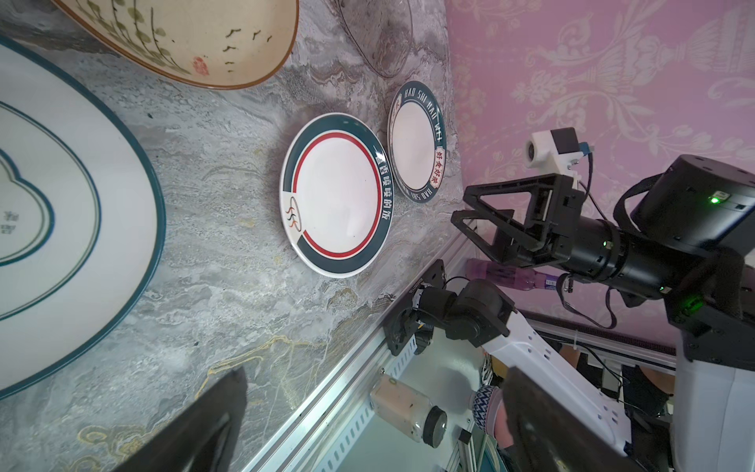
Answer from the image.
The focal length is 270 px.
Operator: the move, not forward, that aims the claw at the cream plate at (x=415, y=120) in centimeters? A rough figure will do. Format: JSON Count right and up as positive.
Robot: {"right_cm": 7, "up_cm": 4}
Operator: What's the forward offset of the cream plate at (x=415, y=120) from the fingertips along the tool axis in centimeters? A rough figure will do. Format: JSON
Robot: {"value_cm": 42}
